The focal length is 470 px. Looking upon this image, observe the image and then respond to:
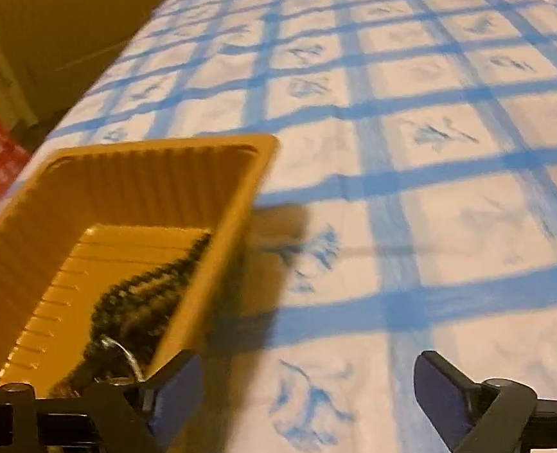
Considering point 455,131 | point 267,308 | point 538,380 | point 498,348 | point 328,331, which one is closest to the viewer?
point 538,380

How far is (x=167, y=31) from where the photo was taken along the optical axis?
816 millimetres

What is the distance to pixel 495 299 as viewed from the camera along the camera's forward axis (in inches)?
9.55

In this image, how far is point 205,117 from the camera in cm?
49.4

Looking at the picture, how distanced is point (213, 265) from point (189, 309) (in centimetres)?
2.7

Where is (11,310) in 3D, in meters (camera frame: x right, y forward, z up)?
(-0.199, 0.312, -0.060)

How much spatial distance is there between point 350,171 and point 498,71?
209 mm

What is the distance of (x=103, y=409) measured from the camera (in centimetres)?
8.0

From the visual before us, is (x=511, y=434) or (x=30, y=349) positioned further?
(x=30, y=349)

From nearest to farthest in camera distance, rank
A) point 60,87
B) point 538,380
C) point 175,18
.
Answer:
point 538,380 → point 175,18 → point 60,87

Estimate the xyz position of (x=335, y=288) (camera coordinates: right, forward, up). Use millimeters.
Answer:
(33, 281, -37)

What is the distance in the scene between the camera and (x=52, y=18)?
71.86 inches

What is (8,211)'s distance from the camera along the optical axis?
32.6 cm

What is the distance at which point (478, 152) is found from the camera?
33.9 cm

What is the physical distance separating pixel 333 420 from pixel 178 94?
0.455 meters

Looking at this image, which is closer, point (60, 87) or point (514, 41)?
point (514, 41)

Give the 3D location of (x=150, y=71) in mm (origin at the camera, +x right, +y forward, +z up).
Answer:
(-191, 665, 229)

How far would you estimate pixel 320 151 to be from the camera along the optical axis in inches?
15.37

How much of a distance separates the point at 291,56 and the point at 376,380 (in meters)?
0.440

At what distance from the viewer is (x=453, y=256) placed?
0.274 metres

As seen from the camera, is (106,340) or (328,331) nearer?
(106,340)

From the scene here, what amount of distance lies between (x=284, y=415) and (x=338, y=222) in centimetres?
14.1

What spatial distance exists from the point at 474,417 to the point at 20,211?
348mm
